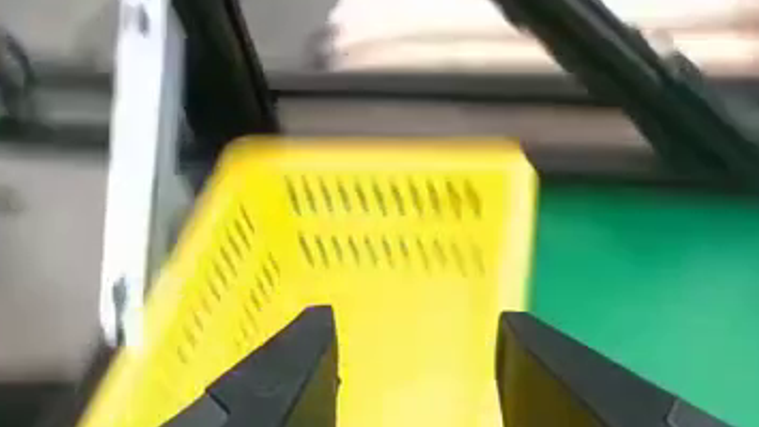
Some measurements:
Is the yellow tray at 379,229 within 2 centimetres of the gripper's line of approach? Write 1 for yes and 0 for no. 0
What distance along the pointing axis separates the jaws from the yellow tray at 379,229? around 14.9 centimetres
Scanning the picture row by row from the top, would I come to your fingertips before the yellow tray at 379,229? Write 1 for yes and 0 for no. 0
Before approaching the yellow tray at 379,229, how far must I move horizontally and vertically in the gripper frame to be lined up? left: 0.3 centimetres, down: 4.0 centimetres
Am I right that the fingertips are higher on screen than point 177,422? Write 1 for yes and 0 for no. 1
